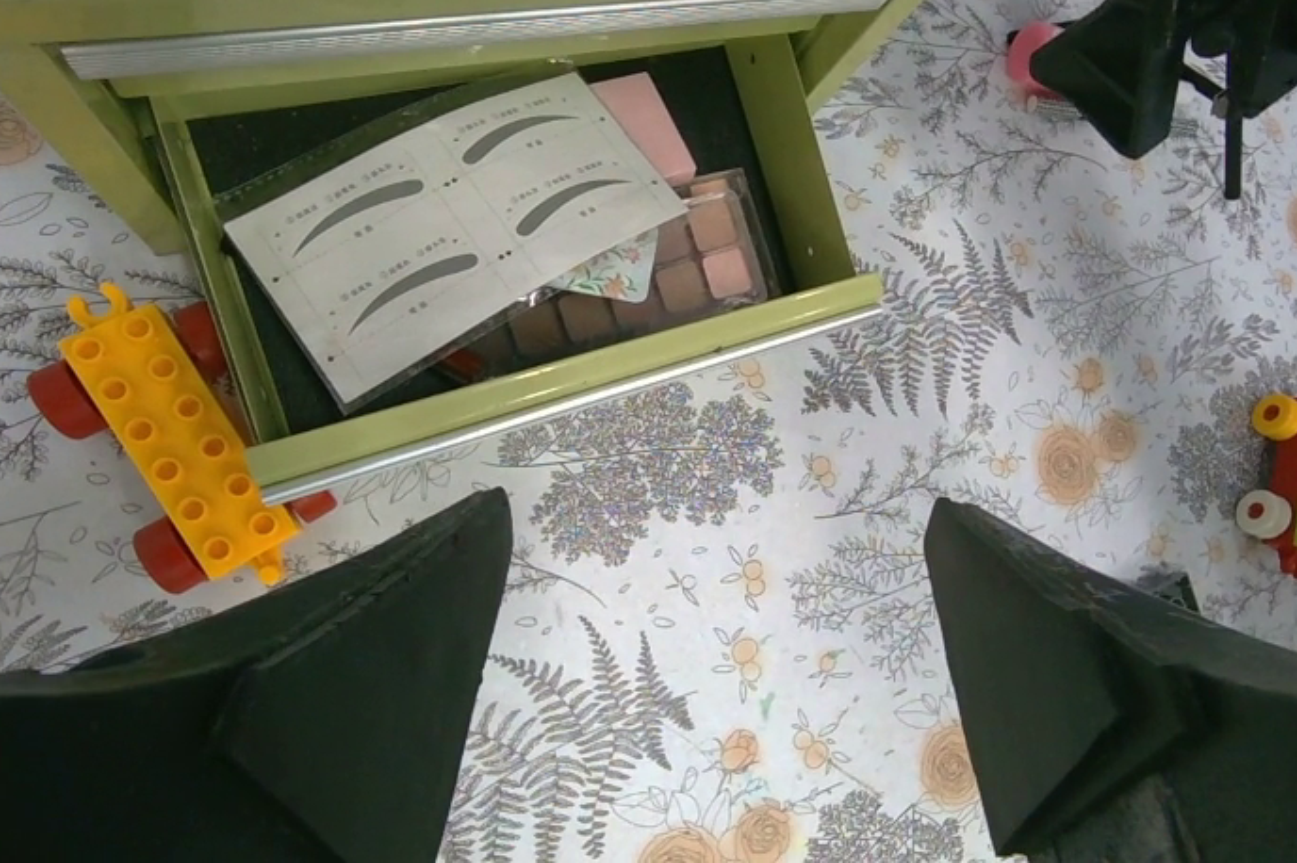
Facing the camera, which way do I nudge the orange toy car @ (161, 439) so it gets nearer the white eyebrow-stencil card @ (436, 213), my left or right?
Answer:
left
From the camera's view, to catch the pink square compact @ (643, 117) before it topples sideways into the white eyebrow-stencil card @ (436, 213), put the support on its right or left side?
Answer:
left
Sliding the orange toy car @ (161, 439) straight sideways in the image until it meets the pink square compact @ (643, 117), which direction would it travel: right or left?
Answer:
right
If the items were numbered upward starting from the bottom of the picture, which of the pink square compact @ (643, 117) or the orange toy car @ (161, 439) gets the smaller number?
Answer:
the orange toy car
